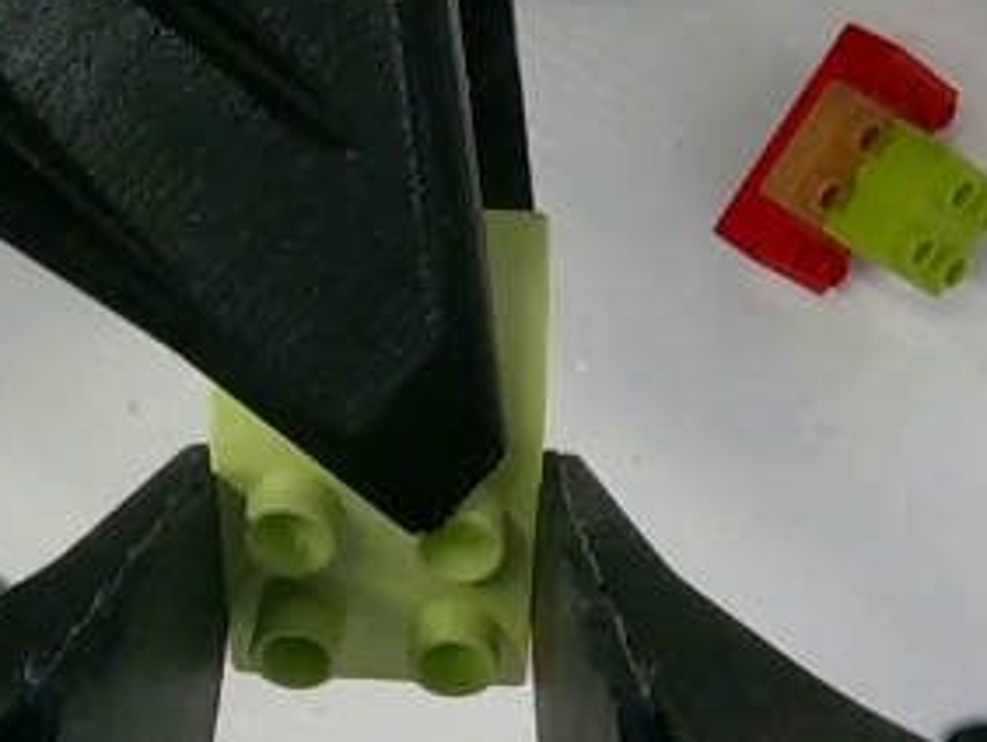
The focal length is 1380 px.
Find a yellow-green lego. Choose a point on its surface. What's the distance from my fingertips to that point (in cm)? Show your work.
Where the fingertips would meet: at (380, 479), depth ~ 14.9 cm
Yellow-green lego: at (918, 208), depth ~ 32.1 cm
Forward = object depth - fingertip depth = 32.1 - 14.9 = 17.2 cm
Right of the fingertips ~ 12.0 cm
Down from the fingertips ~ -4.2 cm
Straight-line distance = sqrt(forward**2 + right**2 + down**2) = sqrt(17.2**2 + 12.0**2 + (-4.2)**2) = 21.4 cm
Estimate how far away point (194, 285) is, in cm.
11.9
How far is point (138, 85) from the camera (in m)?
0.115
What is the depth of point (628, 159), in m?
0.387
